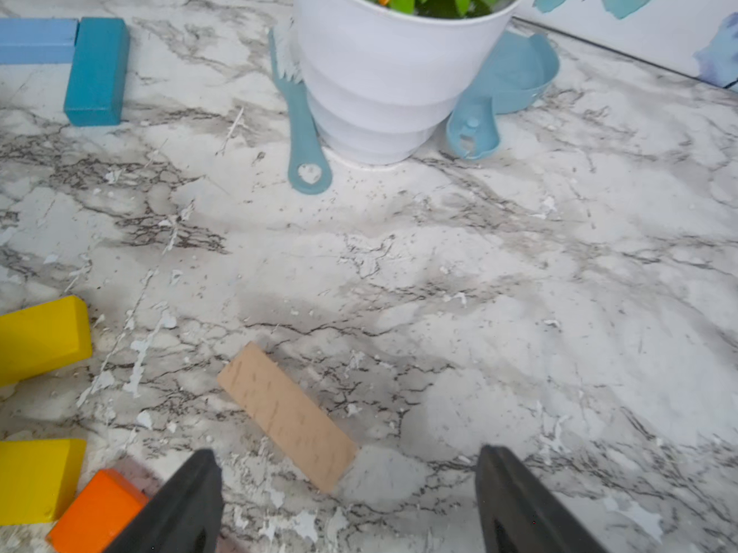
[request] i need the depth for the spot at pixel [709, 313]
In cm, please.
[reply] I'd estimate 28.4 centimeters.
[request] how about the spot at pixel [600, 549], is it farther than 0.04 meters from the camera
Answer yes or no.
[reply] Yes.
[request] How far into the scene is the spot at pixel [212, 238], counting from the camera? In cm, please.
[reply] It's roughly 22.7 centimeters from the lens.
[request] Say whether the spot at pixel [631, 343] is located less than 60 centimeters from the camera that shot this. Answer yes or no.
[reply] Yes.
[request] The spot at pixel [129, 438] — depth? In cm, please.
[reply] It's about 17.9 centimeters away.
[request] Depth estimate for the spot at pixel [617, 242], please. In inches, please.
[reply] It's 11.5 inches away.
